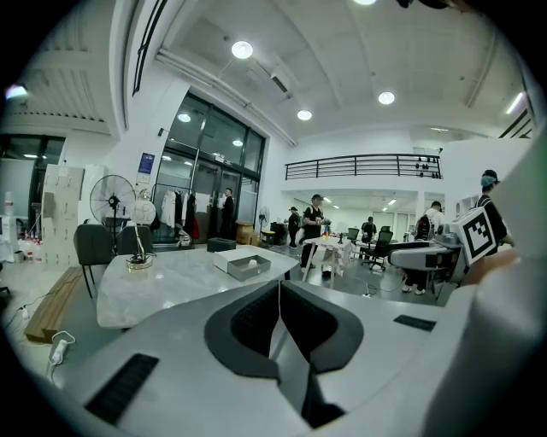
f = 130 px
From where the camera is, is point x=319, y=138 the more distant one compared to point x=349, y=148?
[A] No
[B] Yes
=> B
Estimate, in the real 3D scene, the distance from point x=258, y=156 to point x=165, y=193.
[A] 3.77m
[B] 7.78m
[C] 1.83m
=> A
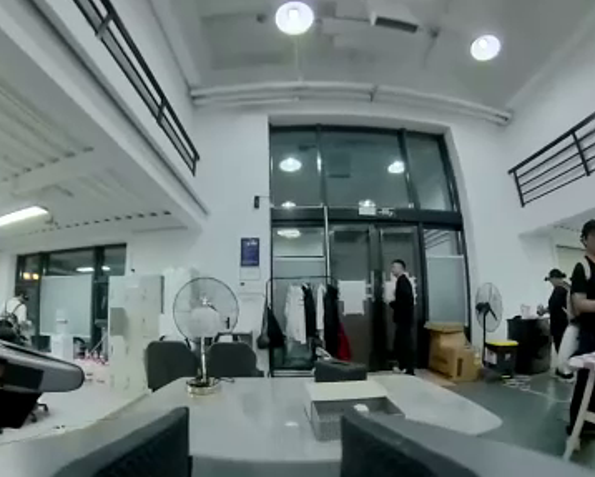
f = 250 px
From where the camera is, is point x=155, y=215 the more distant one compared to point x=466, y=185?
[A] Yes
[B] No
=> B
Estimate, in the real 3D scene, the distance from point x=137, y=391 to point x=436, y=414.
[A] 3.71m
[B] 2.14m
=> A
